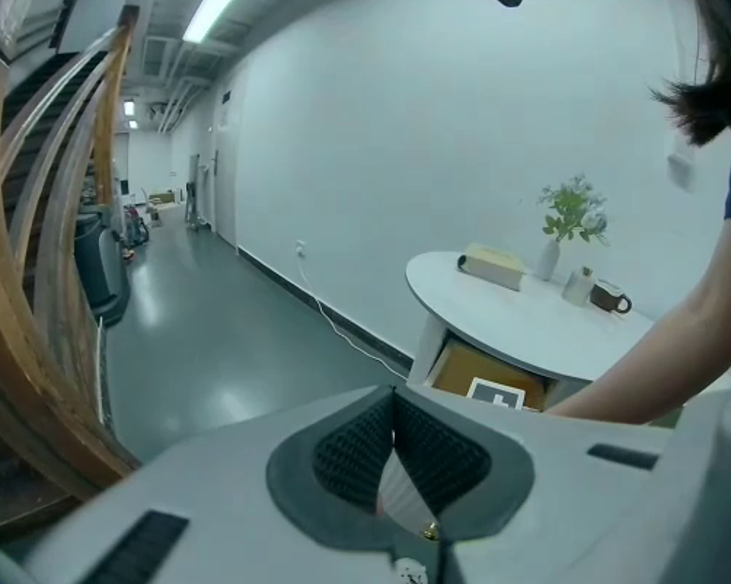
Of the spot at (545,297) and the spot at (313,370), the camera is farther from the spot at (313,370).
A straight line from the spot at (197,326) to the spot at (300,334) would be 67.9cm long.
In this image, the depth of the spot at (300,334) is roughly 137.2cm.
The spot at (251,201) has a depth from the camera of 184.5cm.
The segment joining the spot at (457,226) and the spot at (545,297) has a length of 47.4cm.
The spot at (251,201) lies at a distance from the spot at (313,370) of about 163.0cm.
